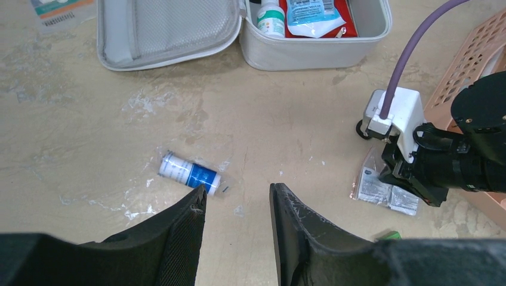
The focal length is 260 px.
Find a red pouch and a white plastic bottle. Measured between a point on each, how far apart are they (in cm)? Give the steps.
Red pouch: pixel (348, 25), depth ≈ 44.0 cm
White plastic bottle: pixel (269, 16), depth ≈ 39.1 cm
Gap in the image plane ≈ 14.0 cm
Depth gap = 44.0 - 39.1 = 4.9 cm
Distance = √(gap in the image plane² + depth gap²) = √(14.0² + 4.9²) = 14.8 cm
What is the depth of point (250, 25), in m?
0.344
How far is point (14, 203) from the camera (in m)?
0.328
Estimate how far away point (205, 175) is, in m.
0.344
